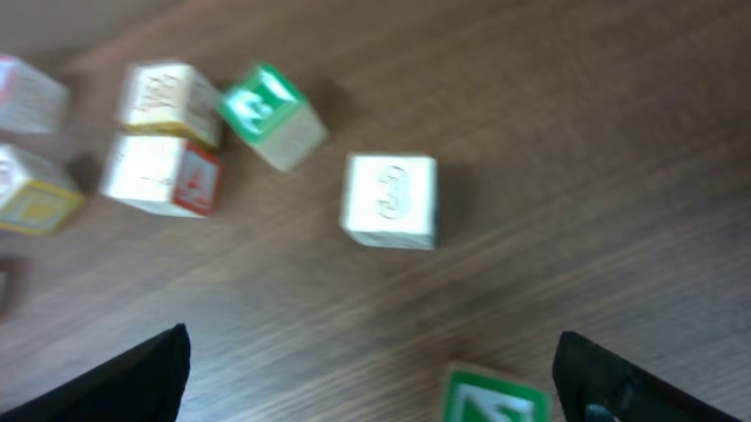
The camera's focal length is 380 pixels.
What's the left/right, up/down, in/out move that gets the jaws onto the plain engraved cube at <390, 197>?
right 0.7cm, up 1.6cm and forward 6.0cm

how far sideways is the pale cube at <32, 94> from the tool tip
left 19.4cm

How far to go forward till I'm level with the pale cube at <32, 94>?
14.9cm

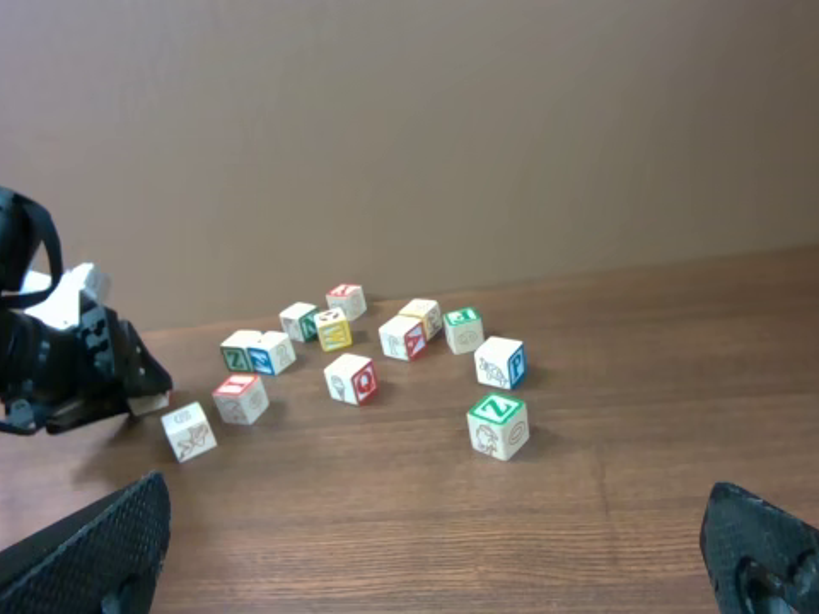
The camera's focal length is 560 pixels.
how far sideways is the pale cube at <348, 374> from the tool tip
left 7.4cm

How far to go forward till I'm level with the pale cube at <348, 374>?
31.9cm

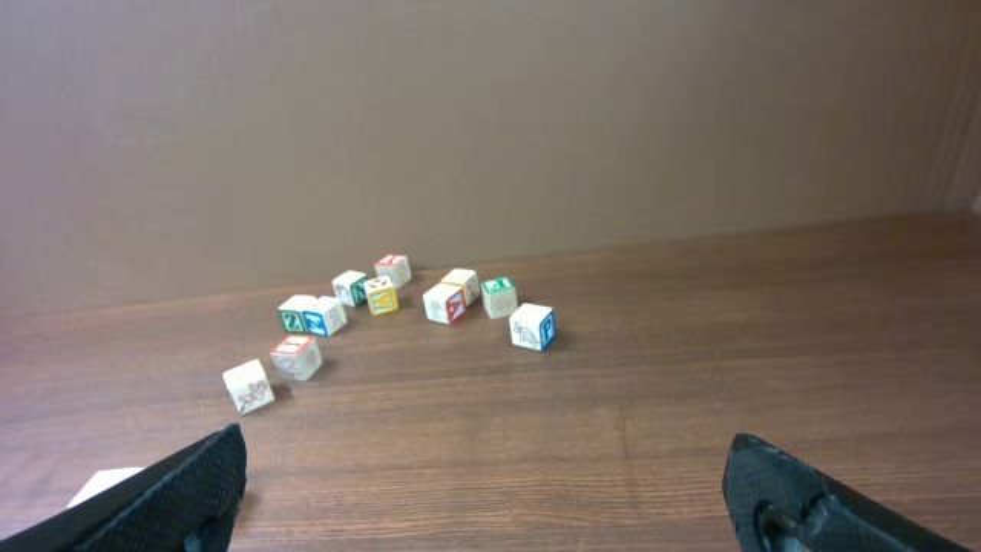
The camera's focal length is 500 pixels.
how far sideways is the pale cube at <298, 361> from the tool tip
left 17.2cm

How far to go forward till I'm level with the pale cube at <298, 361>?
30.3cm

